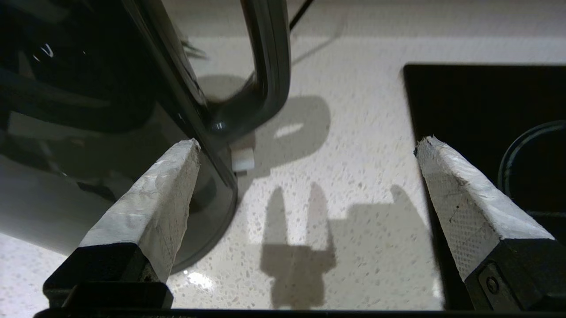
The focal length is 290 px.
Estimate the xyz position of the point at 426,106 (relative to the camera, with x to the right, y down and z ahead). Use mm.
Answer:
(165, -63, 323)

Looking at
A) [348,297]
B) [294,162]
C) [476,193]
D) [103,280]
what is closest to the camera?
[103,280]

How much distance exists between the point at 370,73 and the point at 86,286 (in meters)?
0.360

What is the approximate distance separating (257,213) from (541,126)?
0.315 meters

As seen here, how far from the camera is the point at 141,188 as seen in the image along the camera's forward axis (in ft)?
0.300

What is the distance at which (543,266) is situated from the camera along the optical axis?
2.56 inches

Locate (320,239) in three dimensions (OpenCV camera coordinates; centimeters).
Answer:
(3.5, 7.1, 26.0)

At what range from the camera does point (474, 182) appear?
90 millimetres

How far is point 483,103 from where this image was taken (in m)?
0.322

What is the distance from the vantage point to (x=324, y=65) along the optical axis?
0.369 meters

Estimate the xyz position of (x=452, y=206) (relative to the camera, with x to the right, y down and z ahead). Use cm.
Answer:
(5.7, 1.5, 9.5)

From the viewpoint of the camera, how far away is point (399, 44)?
37.2cm

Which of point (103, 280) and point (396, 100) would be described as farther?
point (396, 100)

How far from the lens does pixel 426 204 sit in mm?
269

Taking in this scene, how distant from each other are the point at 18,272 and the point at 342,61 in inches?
16.08

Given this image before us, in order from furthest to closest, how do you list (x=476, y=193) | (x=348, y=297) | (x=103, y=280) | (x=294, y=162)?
(x=294, y=162)
(x=348, y=297)
(x=476, y=193)
(x=103, y=280)

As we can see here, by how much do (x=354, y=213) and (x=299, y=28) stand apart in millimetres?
255

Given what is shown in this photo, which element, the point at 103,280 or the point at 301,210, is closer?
the point at 103,280

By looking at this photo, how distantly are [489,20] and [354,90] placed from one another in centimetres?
20.6

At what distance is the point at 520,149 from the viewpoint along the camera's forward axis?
0.945 ft

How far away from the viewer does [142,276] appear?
0.075 metres

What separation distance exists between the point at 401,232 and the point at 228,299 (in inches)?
6.38

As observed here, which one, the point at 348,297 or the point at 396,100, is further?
the point at 396,100
